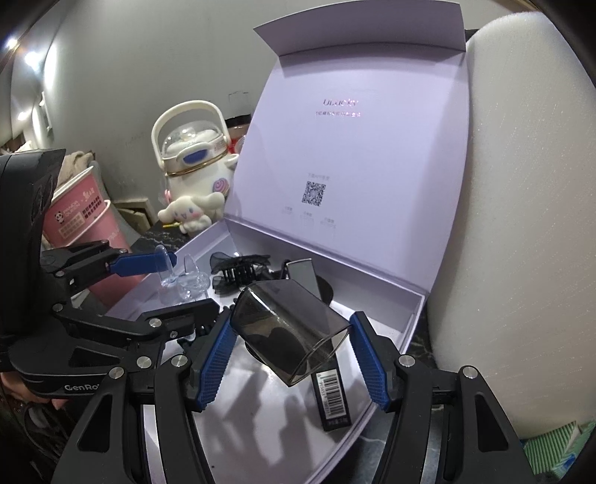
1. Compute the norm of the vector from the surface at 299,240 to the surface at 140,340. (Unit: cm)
Straight line: 14.3 cm.
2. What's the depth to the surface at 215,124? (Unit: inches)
Looks like 9.1 in.
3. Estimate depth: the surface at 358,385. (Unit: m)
Roughly 0.150 m from the viewpoint.
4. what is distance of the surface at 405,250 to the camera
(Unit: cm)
Maybe 14.6 cm.
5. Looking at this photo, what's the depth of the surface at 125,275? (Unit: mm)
Depth: 148 mm.
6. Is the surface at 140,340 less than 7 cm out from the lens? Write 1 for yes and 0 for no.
0
